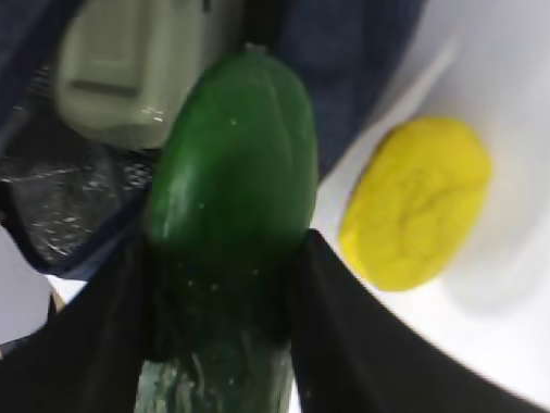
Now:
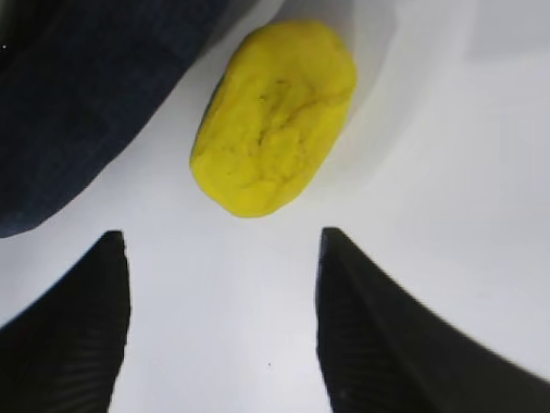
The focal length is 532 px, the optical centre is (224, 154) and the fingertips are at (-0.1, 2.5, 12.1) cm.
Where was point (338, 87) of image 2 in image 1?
[473, 177]
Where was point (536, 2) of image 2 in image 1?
out of view
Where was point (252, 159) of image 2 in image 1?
[394, 238]
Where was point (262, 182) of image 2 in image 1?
[403, 259]
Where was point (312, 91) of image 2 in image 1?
[448, 180]
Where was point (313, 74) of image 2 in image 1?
[449, 165]
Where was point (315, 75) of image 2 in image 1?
[451, 166]
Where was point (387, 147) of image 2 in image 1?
[528, 229]
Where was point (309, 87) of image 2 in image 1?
[445, 176]
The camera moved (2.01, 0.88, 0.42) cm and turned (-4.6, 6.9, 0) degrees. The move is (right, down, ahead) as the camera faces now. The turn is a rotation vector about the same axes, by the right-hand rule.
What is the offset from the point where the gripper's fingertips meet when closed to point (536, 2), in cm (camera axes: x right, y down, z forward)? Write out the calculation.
In image 1: out of view, so can't triangulate
Depth ≈ 18.1 cm
Right of the camera = (x - centre x) × depth / focal length = (536 - 224) × 18.1 / 532 = 10.6 cm
Down from the camera = (y - centre y) × depth / focal length = (2 - 154) × 18.1 / 532 = -5.2 cm
Offset = (right, down, depth) - fingertips = (10.6, -5.2, 18.1) - (-0.1, 2.5, 12.1) = (10.7, -7.7, 6.0) cm
Would the fingertips close on that exact spot? no
